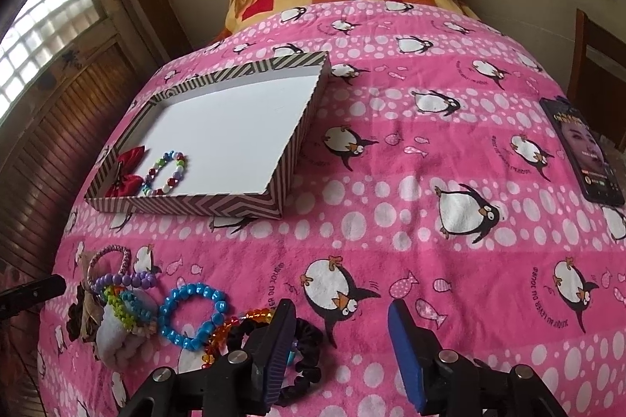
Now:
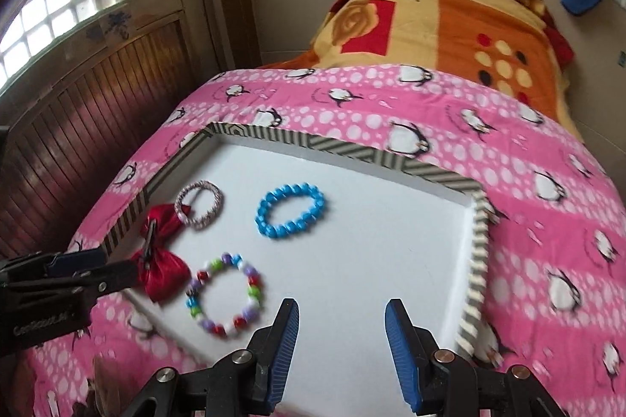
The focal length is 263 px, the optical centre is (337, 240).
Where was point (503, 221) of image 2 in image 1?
[363, 73]
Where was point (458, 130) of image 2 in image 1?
[326, 35]
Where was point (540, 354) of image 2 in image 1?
[410, 141]
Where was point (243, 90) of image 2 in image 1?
[175, 72]
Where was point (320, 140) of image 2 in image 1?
[219, 73]
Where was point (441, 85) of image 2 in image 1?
[313, 12]
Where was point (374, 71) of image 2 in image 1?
[263, 23]
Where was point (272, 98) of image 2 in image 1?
[196, 69]
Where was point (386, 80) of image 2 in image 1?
[272, 25]
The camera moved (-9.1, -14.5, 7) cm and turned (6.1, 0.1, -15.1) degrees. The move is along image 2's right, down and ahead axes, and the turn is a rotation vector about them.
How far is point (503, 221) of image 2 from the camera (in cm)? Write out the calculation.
In image 1: (363, 73)
Lens distortion: too large to triangulate
Depth by eye ≈ 23.5 cm
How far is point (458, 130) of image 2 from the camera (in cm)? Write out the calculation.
In image 1: (326, 35)
Lens distortion: too large to triangulate
Depth by eye ≈ 28.9 cm
